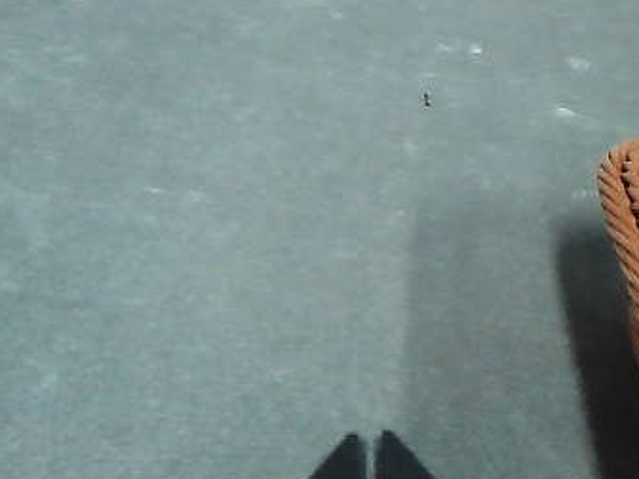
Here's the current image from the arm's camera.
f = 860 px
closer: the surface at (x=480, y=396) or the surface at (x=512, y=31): the surface at (x=480, y=396)
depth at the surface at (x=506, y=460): 11 in
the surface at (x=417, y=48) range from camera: 21 in
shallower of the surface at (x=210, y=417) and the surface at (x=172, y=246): the surface at (x=210, y=417)
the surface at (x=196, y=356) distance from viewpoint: 12 in
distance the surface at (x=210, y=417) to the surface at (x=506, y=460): 4 in
